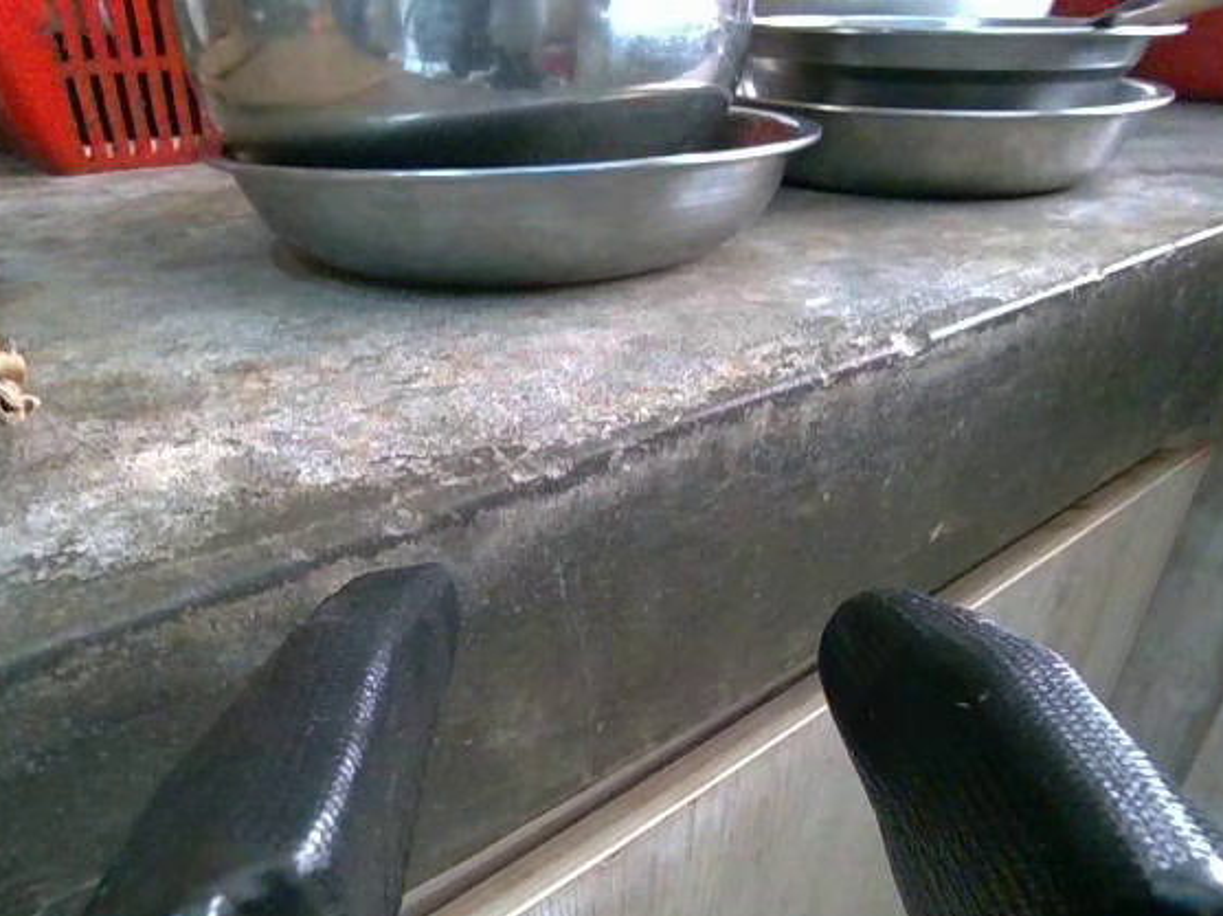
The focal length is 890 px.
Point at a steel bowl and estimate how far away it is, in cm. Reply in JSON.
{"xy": [317, 82], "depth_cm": 18.7}
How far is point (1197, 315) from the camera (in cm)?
27.9
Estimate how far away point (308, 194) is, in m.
0.192
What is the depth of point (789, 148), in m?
0.211
